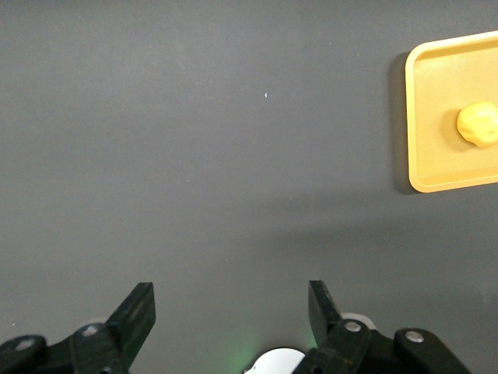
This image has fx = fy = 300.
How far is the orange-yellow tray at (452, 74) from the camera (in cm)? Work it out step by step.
True size: about 25.9 cm
Edges: (451, 39), (456, 187)
Size in pixels = sqrt((456 - 451)^2 + (187 - 39)^2) = 148 px
Depth = focal length * true size / size in pixels = 300 * 25.9 / 148 = 52.5 cm
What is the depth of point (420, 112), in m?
0.555
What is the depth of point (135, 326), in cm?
12.8
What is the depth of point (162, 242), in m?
0.613
